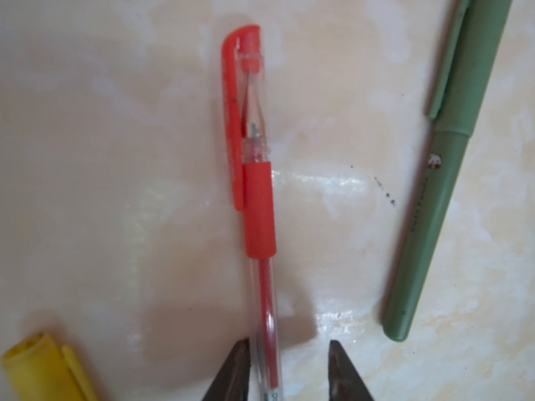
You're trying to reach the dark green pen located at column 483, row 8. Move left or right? right
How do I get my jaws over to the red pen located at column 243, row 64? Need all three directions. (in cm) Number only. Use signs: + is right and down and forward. [-1.4, -8.9, 2.8]
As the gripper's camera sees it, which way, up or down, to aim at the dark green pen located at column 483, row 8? up
